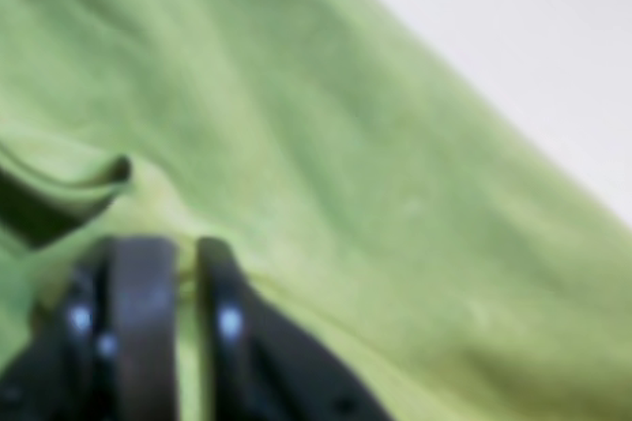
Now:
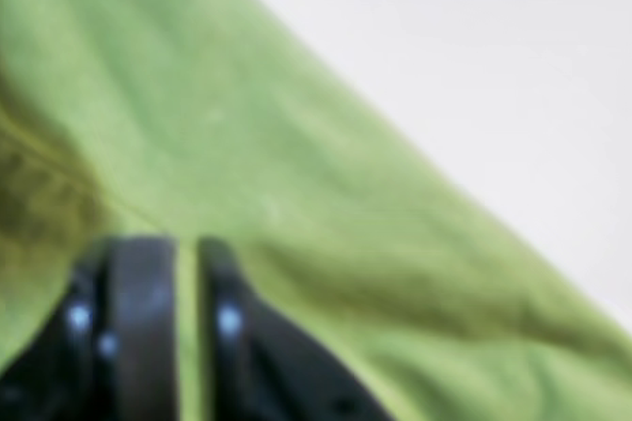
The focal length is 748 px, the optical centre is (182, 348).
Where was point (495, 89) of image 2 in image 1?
out of view
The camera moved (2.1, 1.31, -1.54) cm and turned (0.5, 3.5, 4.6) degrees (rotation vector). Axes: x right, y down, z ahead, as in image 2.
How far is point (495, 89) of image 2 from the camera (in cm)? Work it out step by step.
Same point in image 1: out of view, so can't triangulate
Estimated depth ≈ 20.3 cm
